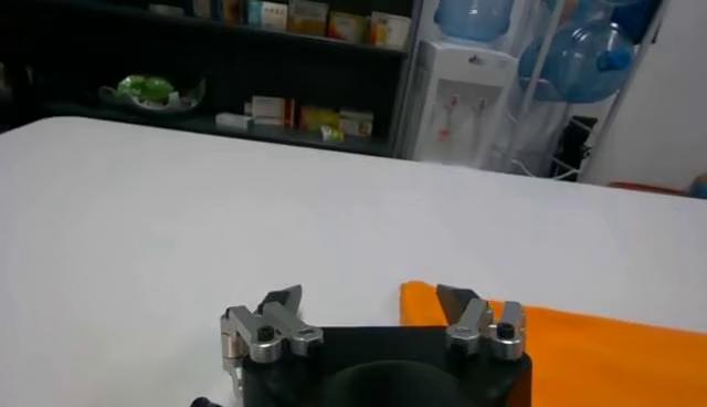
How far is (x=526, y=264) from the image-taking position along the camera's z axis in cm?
31.3

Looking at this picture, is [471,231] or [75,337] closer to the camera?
[75,337]

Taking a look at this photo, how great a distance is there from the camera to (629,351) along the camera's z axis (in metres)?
0.237

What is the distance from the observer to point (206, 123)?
1.457 meters

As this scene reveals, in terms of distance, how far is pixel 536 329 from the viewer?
24.5 centimetres

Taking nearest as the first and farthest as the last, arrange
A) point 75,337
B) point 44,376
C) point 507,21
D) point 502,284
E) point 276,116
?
point 44,376 < point 75,337 < point 502,284 < point 507,21 < point 276,116

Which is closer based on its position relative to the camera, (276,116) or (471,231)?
(471,231)

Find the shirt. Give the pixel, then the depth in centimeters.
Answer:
[576,348], 23.2 centimeters

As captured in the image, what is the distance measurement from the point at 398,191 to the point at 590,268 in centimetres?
19.6

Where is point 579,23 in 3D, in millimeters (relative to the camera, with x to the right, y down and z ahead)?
(791, -649, 1276)

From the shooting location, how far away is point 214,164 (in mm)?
406

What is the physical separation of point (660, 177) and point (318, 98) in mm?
1782

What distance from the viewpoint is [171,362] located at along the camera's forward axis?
0.192 meters

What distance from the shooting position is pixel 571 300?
10.96 inches

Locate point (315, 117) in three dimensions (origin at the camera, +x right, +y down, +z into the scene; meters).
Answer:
(-0.179, -0.383, 1.566)

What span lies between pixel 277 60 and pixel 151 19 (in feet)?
1.551

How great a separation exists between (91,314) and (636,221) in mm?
527

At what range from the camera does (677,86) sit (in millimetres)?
1636
